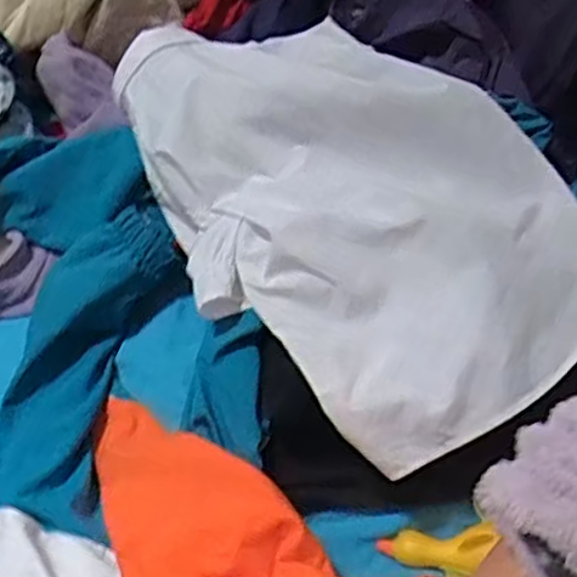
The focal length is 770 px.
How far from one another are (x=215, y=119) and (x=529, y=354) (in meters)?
0.349

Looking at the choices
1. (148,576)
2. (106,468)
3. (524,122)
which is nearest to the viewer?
(148,576)

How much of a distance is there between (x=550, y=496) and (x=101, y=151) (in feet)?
1.910

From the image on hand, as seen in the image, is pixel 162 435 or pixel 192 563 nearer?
pixel 192 563

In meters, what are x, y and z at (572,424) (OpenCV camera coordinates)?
(0.145, 0.069, 0.384)

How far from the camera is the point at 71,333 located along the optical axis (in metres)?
0.736

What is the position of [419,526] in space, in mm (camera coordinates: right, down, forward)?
(112, 204, 647)

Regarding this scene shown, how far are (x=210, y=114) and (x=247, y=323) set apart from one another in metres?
0.205

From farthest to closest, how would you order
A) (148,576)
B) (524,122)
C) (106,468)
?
(524,122)
(106,468)
(148,576)

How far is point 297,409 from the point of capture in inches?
23.56

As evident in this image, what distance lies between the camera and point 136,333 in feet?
2.584

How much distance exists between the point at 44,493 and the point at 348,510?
252mm

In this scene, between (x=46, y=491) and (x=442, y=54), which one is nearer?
(x=46, y=491)

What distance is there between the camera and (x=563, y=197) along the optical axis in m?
0.688

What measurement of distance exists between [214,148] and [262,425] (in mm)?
264

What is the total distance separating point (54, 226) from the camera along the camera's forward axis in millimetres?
823

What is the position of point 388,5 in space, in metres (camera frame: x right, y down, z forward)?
(0.099, -0.280, 0.767)

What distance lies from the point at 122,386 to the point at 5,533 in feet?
0.650

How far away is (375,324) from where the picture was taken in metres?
0.621

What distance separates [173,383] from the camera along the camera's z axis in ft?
2.384

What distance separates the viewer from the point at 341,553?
0.640 meters

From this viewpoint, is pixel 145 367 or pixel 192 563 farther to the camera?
pixel 145 367

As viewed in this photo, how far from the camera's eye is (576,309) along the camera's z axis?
658mm
